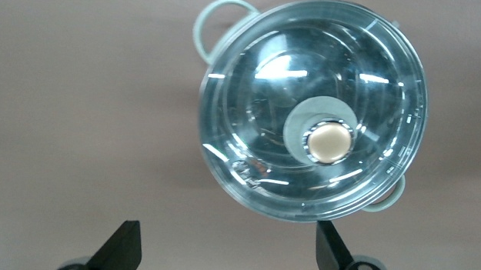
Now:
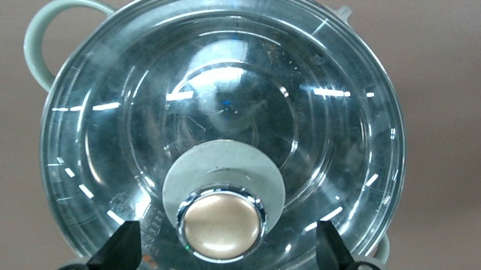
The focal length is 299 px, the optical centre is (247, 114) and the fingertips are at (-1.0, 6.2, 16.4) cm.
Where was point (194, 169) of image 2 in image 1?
[308, 112]
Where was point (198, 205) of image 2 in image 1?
[318, 130]
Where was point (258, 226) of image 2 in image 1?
[350, 144]
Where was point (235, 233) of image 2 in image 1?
[338, 147]
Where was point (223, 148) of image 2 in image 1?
[327, 100]
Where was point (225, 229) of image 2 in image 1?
[332, 144]
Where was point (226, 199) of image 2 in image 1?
[334, 127]
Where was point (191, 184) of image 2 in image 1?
[306, 120]
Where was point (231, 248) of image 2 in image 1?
[335, 156]
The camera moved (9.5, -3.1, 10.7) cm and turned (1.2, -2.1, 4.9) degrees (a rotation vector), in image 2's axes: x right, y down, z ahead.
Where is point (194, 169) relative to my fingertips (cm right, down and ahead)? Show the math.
In image 1: (308, 112)
Lens distortion: small
Corrected for the turn = (308, 112) rotated by (-1.2, 2.1, -4.9) degrees = (319, 113)
Shift in x = 319 - 194 = 125 px
Pixels from centre = 319 - 247 = 72 px
Depth = (focal length * move right - pixels from centre * move ahead) / shift = (299 * 9.5 - 72 * 10.7) / 125 = (2840.5 - 770.4) / 125 = 2070.1 / 125 = 16.6 cm
Right of the camera = (x - centre x) * depth / focal length = (194 - 247) * 16.6 / 299 = -2.9 cm
Down from the camera = (y - centre y) * depth / focal length = (169 - 114) * 16.6 / 299 = 3.1 cm
Offset = (right, down, depth) - fingertips = (-2.9, 3.1, 16.6) - (-1.0, 6.2, 16.4) = (-1.9, -3.1, 0.2) cm
Between the fingers? no
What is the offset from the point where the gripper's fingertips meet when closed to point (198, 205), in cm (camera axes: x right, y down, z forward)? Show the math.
In image 1: (318, 130)
Lens distortion: small
Corrected for the turn = (318, 130) rotated by (-1.2, 2.1, -4.9) degrees = (331, 130)
Shift in x = 331 - 198 = 133 px
Pixels from centre = 331 - 247 = 84 px
Depth = (focal length * move right - pixels from centre * move ahead) / shift = (299 * 9.5 - 84 * 10.7) / 133 = (2840.5 - 898.8) / 133 = 1941.7 / 133 = 14.6 cm
Right of the camera = (x - centre x) * depth / focal length = (198 - 247) * 14.6 / 299 = -2.4 cm
Down from the camera = (y - centre y) * depth / focal length = (205 - 114) * 14.6 / 299 = 4.4 cm
Offset = (right, down, depth) - fingertips = (-2.4, 4.4, 14.6) - (-1.0, 6.2, 16.4) = (-1.4, -1.8, -1.8) cm
Between the fingers? no
